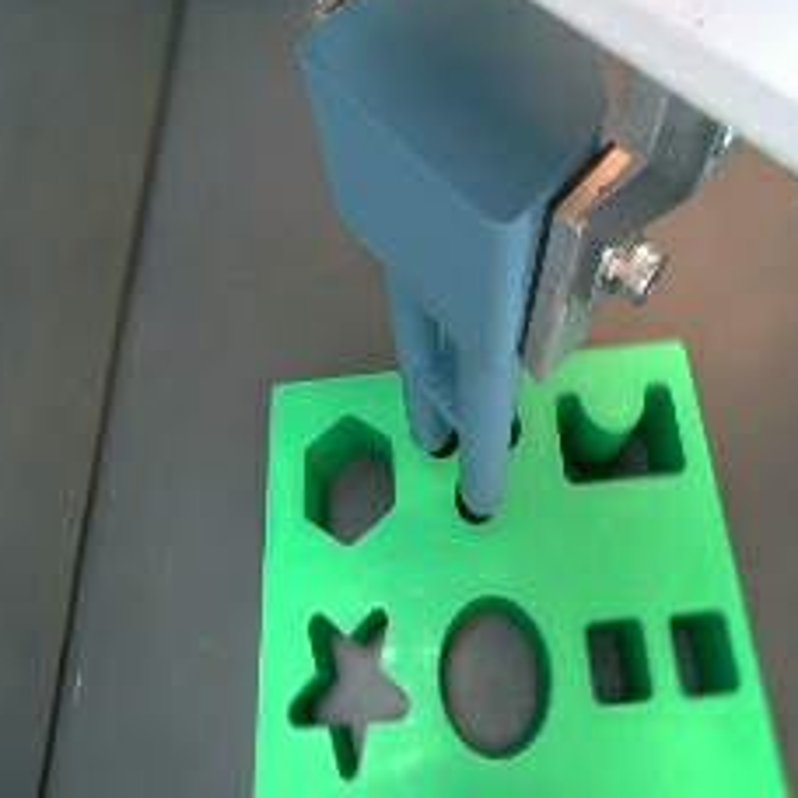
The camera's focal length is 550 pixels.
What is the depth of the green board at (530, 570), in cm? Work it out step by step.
Physical size: about 22.7 cm
Opposite edges: (267, 570), (733, 570)
Size in pixels = 733 - 267 = 466 px
Depth = focal length * physical size / size in pixels = 550 * 22.7 / 466 = 26.8 cm
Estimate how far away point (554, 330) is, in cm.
14.0
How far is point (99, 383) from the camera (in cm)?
36.4
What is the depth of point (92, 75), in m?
0.41
